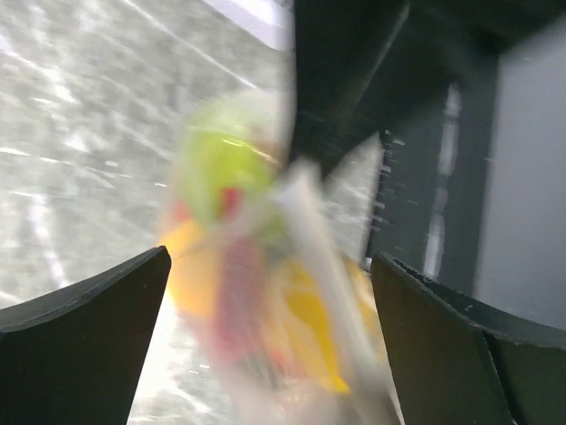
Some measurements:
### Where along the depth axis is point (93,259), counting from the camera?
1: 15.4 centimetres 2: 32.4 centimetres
2

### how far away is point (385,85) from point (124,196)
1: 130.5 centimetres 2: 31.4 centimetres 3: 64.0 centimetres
2

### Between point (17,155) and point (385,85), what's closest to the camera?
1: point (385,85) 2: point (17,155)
1

